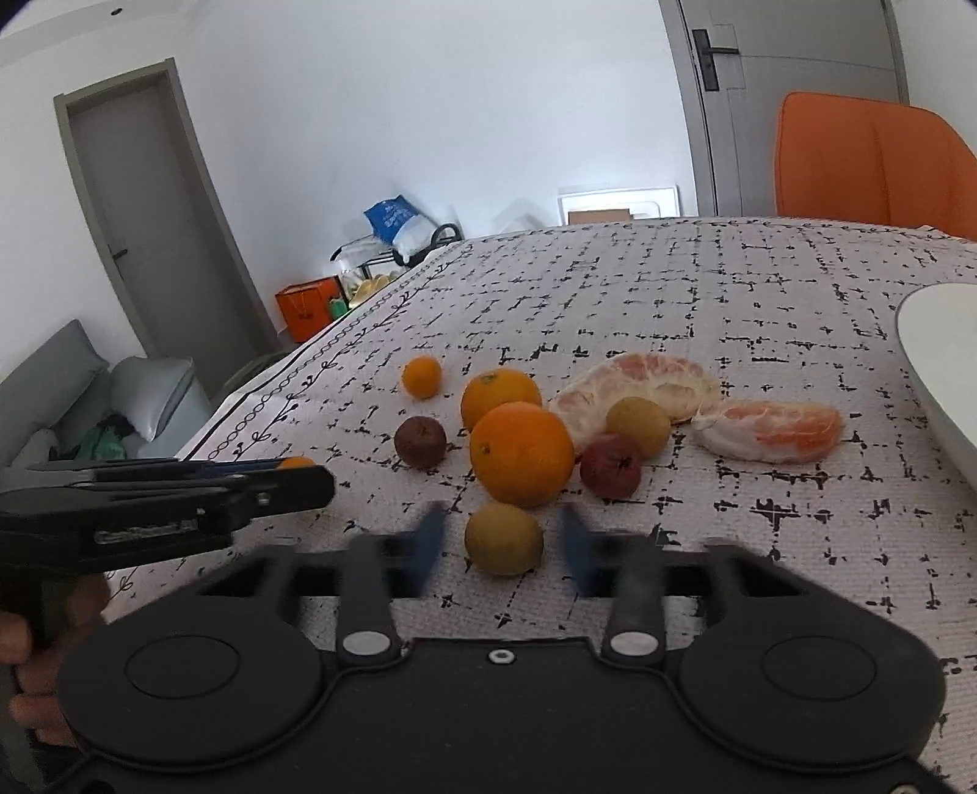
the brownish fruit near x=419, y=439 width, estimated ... 1.0 in
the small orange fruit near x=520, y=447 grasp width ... 1.6 in
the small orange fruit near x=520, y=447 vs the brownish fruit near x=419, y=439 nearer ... The small orange fruit
